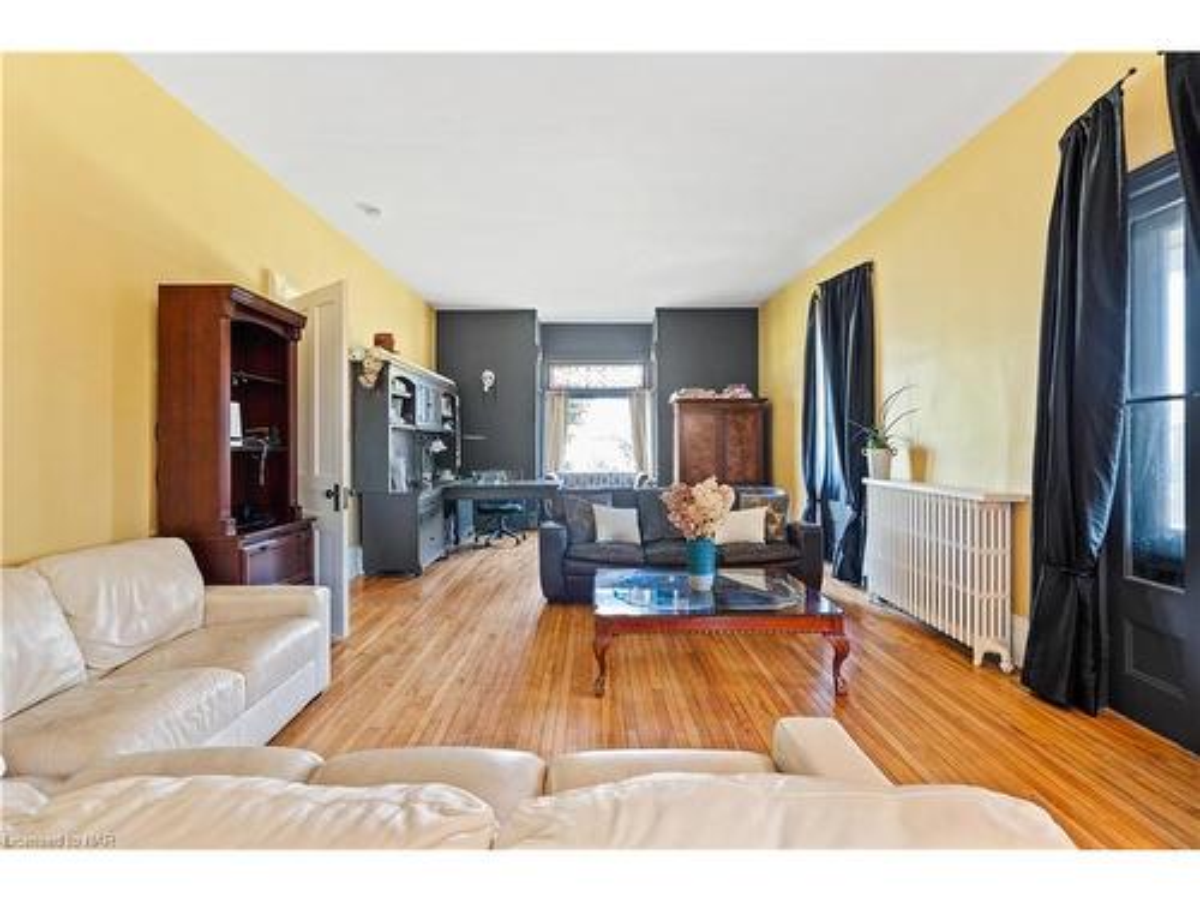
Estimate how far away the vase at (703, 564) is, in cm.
343.0
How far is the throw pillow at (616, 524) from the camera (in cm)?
467.2
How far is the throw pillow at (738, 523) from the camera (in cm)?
456.2
